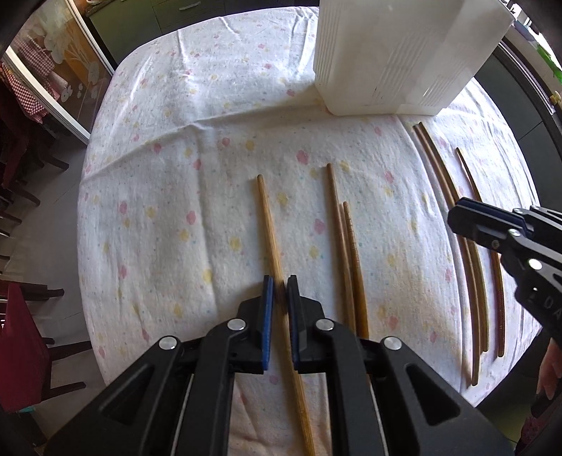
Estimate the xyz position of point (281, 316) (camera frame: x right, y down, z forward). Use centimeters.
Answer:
(0.0, 5.3, 12.3)

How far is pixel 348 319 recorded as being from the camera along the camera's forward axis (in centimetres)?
12.3

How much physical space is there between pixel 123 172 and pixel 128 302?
106 millimetres

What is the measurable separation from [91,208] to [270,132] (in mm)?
168

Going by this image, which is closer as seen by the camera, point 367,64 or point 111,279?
point 367,64

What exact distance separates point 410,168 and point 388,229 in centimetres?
5.8

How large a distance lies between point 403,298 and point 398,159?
105 mm

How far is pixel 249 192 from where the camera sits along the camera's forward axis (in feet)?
0.46

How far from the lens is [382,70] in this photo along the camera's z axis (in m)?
0.11

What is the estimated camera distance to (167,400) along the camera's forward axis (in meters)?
0.04

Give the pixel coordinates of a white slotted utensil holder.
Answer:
(398, 57)

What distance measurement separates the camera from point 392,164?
0.15 meters

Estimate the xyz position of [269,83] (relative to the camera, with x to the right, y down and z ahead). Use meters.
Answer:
(-0.010, -0.129, 0.165)

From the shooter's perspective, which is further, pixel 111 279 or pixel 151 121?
pixel 151 121

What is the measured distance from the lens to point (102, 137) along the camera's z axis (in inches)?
6.11

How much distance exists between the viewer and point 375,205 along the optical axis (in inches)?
5.54

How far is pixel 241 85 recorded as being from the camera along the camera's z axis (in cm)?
16.5
